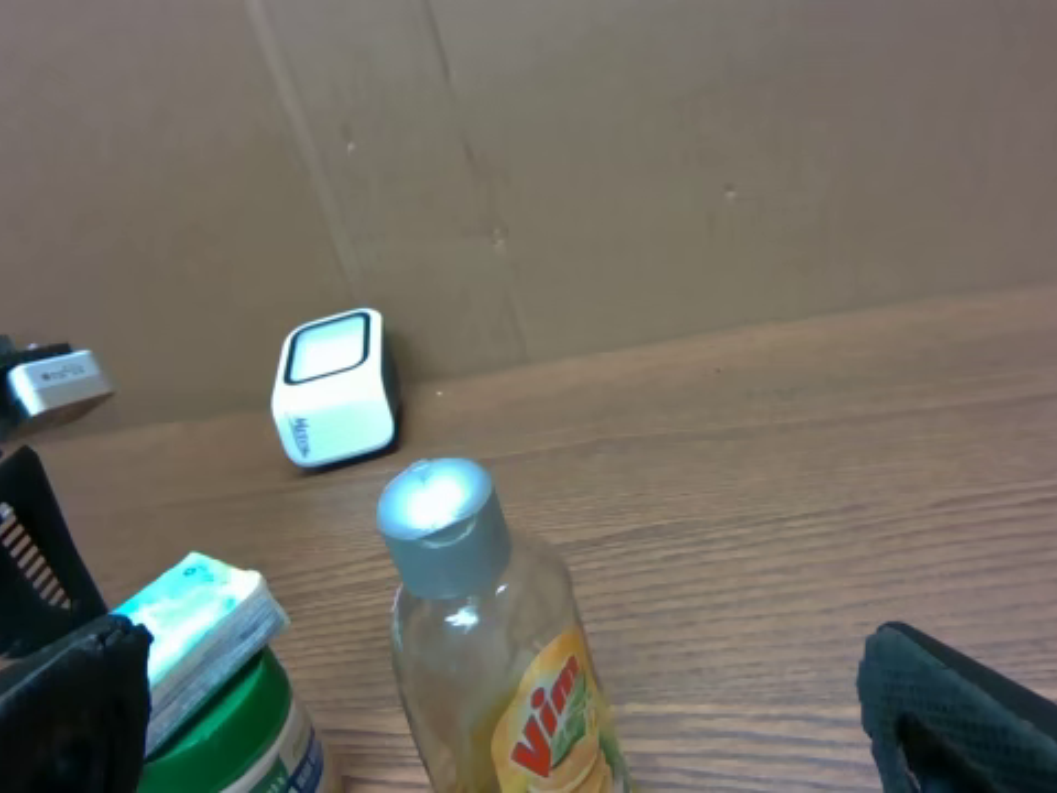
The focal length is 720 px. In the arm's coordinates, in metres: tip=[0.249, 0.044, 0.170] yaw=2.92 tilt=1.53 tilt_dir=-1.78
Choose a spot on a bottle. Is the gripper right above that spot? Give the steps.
Bottle: pixel (494, 668)
Going straight down, the gripper lands: below the picture
Gap right in the picture ≈ -0.026 m
Gap up in the picture ≈ 0.064 m
Picture right, in the arm's axes = (cos(yaw), sin(yaw)) = (cos(2.92), sin(2.92)) = (-0.976, 0.220)
Picture up, in the arm's axes = (-sin(yaw), cos(yaw)) = (-0.220, -0.976)
Move = gap right × picture right + gap up × picture up = -0.026 × (-0.976, 0.220) + 0.064 × (-0.220, -0.976) = (0.011, -0.068) m
New position = tip + move = (0.249, 0.044) + (0.011, -0.068) = (0.260, -0.024) m
Distance to move = √(0.011² + (-0.068)²) = 0.069 m
Lined up (within 0.02 m)? 0.069 ≥ 0.02, so no
